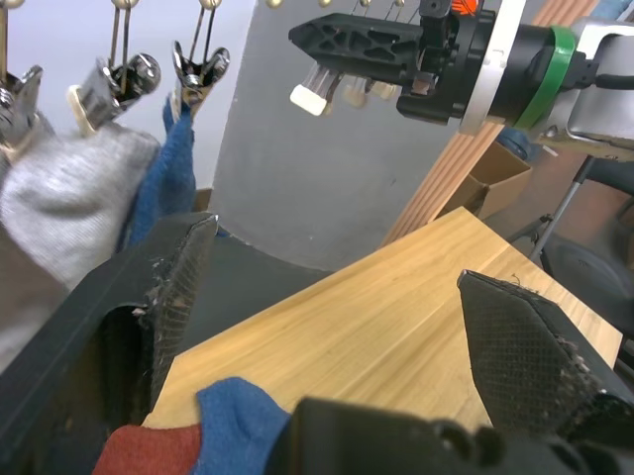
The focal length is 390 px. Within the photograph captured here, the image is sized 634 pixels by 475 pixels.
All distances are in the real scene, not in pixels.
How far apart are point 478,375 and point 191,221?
7.3cm

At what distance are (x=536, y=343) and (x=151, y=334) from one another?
0.068 m

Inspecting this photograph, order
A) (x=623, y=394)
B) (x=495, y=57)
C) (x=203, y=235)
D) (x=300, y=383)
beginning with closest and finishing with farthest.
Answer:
(x=623, y=394) → (x=203, y=235) → (x=495, y=57) → (x=300, y=383)

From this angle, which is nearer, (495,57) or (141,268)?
(141,268)

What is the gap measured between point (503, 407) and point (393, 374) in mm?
316

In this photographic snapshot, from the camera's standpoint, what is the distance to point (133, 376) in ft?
0.209

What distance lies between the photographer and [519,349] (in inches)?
2.96

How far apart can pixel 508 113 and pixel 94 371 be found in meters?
0.213

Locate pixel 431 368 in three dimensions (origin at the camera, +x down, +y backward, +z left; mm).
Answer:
(134, -389, -115)

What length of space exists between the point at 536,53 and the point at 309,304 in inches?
12.09

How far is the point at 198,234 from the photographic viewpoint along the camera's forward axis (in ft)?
0.267

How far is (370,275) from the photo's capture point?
479 mm

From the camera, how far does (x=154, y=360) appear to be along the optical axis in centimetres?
6.3

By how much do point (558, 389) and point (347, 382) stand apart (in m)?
0.311

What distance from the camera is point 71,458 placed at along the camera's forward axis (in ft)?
0.179

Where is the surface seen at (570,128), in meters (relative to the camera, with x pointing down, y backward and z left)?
(-0.053, -0.191, -0.126)

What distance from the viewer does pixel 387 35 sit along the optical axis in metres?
0.185

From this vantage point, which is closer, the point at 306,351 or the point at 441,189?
the point at 306,351

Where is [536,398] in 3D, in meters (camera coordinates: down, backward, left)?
(0.029, -0.069, -0.039)

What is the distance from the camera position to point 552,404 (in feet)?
0.215

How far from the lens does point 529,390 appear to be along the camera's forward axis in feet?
0.232

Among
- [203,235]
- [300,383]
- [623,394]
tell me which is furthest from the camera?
[300,383]

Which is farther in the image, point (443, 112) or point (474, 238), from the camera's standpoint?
point (474, 238)
